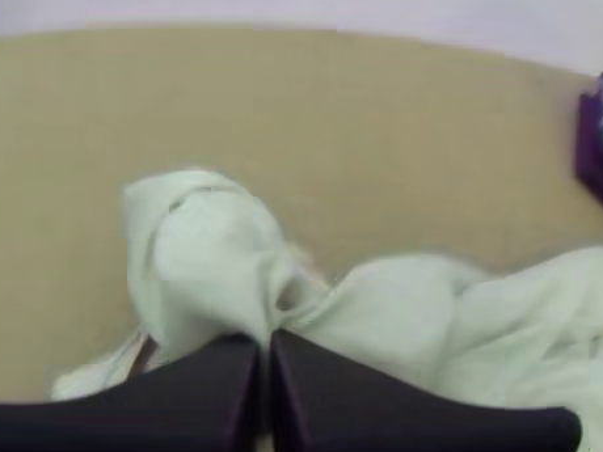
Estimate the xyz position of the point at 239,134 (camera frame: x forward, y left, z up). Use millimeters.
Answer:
(328, 46, 68)

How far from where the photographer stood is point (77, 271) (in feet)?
0.786

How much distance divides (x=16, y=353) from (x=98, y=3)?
402 millimetres

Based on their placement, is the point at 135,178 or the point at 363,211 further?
the point at 363,211

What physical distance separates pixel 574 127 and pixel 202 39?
47.0 centimetres

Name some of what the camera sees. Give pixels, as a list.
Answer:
- t-shirt (531, 319)

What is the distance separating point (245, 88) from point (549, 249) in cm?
30.5

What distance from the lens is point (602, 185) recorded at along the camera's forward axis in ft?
1.400

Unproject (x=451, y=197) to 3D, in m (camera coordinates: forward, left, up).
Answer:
(0.361, -0.125, 0.024)

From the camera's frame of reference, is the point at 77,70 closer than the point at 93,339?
No

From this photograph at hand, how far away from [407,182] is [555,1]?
557 millimetres

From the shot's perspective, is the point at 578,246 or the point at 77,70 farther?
the point at 578,246

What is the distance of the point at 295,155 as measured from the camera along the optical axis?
332mm

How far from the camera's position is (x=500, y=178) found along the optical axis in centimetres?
39.6

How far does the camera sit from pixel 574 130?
0.504 m

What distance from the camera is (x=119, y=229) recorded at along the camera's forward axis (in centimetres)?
26.1

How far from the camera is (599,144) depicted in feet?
1.415

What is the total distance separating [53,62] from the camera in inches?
12.29
